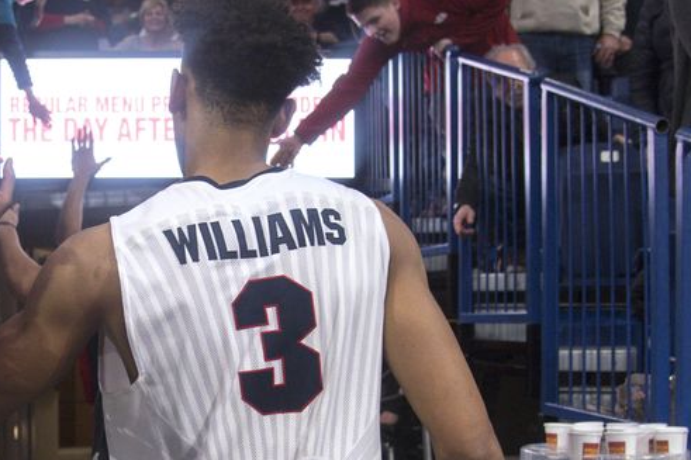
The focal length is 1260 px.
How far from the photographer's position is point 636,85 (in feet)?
21.6

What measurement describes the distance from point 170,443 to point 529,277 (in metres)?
3.82

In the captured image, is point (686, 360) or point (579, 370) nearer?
point (686, 360)

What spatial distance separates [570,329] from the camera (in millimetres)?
5437

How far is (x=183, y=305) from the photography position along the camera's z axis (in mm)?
2228

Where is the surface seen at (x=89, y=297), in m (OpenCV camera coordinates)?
(-0.46, 0.12, 2.23)

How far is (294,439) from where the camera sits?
2205mm

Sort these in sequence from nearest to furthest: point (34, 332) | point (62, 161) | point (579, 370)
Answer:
point (34, 332) < point (579, 370) < point (62, 161)

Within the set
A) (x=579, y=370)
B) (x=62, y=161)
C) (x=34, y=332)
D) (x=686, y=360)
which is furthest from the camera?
(x=62, y=161)

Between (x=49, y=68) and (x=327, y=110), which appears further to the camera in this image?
(x=49, y=68)

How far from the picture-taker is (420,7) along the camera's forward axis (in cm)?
667

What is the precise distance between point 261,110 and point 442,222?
4280 millimetres

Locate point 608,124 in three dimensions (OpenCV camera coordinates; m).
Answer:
(1.08, -0.43, 5.43)

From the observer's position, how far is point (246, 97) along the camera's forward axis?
8.30ft

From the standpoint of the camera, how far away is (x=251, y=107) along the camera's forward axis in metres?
2.53

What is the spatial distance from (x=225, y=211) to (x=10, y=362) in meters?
0.48

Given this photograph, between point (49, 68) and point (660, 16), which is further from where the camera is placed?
point (49, 68)

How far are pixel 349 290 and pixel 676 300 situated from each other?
2.63 m

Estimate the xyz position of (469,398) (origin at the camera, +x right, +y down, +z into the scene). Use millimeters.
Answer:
(230, 317, 2367)

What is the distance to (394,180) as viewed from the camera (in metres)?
7.55

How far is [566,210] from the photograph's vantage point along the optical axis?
5788 millimetres

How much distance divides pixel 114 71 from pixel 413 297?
642cm

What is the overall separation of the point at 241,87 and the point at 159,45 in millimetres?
6806
